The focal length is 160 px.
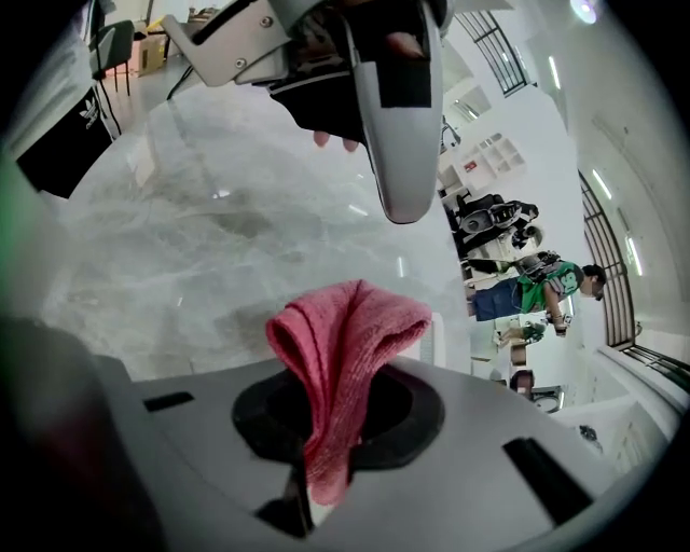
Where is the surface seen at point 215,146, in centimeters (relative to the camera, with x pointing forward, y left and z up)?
(12.6, 14.6, 13.9)

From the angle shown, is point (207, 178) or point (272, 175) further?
point (272, 175)

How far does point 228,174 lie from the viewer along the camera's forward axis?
0.424 feet

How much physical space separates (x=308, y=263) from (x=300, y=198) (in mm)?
76

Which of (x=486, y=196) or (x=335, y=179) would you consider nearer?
(x=335, y=179)

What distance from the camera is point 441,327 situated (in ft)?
0.576

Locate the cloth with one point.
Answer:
(343,355)

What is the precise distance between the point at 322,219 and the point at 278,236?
57mm

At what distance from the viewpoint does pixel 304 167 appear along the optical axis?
7.28 inches

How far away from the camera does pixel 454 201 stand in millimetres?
2773

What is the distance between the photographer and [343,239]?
18.6 centimetres

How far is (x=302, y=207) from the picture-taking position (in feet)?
0.549

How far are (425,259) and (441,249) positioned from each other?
0.347 feet

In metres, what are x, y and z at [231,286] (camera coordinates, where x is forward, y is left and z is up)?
(0.110, 0.088, -0.013)

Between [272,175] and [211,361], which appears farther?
[272,175]

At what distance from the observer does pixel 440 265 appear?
324 millimetres

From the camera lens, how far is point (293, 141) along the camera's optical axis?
18.9cm

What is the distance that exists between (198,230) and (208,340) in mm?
88
